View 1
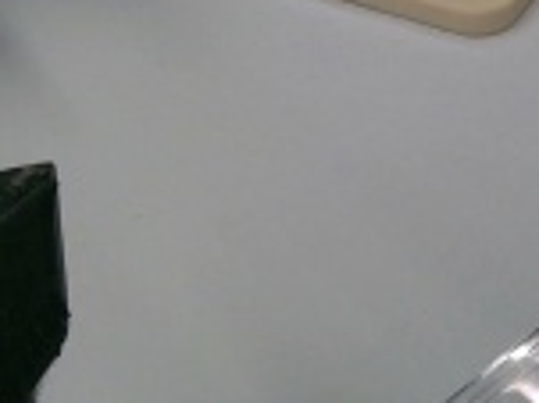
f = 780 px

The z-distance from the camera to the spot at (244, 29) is 29.6 centimeters.
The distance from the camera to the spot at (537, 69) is 24.6 centimeters.
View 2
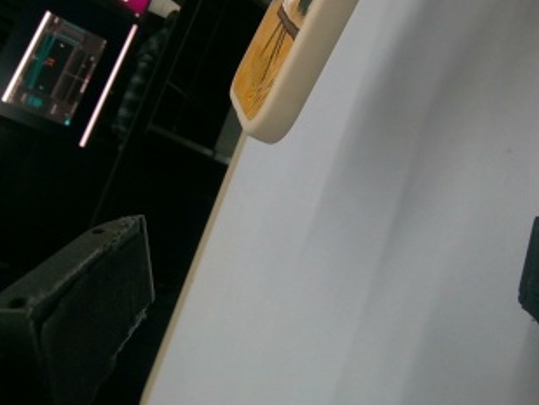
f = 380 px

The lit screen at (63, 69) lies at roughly 160.9 centimeters from the camera.
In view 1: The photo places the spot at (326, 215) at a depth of 22.8 centimeters.
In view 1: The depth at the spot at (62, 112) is 28.8 centimeters.
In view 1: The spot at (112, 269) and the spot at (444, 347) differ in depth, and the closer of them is the spot at (444, 347).
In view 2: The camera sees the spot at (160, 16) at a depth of 171.2 centimeters.
